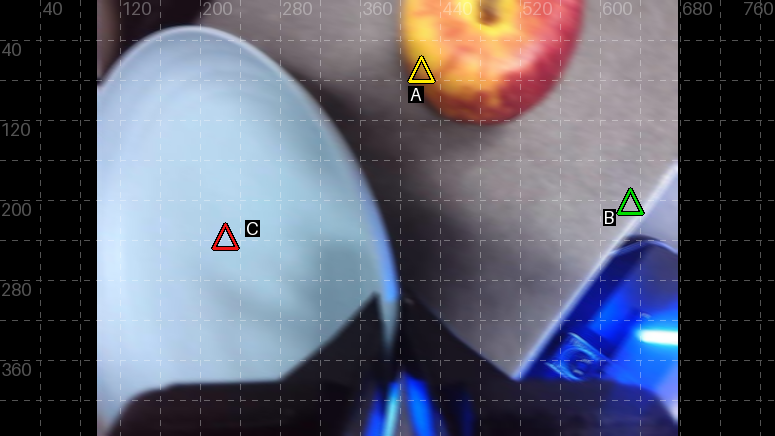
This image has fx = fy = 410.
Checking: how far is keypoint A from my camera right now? around 157mm
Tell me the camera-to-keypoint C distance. around 192mm
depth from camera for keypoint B around 183mm
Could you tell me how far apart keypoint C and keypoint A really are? around 115mm
